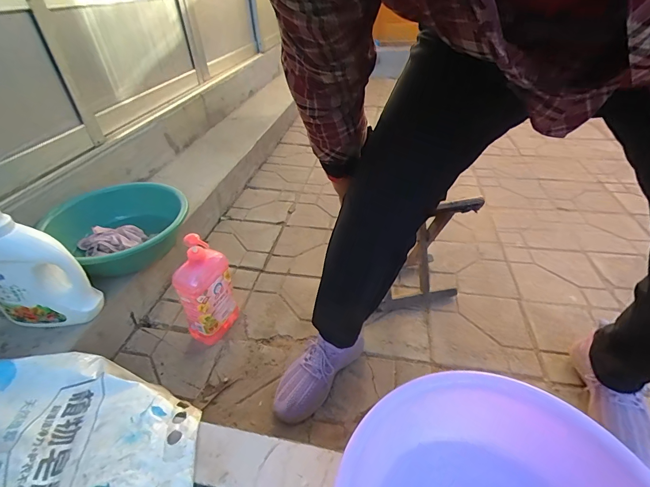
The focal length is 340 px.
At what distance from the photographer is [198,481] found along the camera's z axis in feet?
1.573

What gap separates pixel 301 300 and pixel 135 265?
1.381 feet

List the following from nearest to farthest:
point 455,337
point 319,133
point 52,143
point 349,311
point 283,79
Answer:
point 319,133 → point 349,311 → point 455,337 → point 52,143 → point 283,79

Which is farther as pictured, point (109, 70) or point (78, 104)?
point (109, 70)

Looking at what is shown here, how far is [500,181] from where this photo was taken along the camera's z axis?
1.508 m

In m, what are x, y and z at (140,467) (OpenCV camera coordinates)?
(-0.264, 0.321, 0.490)

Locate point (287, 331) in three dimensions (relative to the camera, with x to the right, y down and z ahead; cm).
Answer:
(-9.4, 21.9, 85.1)

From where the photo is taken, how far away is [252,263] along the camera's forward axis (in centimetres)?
108.1

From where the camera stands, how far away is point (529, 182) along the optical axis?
1526mm

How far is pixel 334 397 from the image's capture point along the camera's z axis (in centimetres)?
70.2

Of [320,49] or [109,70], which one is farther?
[109,70]

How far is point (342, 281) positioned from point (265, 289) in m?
0.446

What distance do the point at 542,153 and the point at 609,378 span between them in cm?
131.9

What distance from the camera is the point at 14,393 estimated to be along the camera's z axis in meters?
0.593

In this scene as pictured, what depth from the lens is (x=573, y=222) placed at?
1222 millimetres

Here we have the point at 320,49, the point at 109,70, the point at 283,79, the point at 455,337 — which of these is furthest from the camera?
the point at 283,79

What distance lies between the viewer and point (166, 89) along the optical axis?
1477 millimetres

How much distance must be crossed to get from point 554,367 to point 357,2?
0.820m

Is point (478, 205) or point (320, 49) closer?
point (320, 49)

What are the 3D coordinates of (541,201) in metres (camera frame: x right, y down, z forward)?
(0.847, -0.164, 1.343)

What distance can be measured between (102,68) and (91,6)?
0.192 meters

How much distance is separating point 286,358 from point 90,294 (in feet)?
1.462

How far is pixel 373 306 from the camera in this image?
0.618m
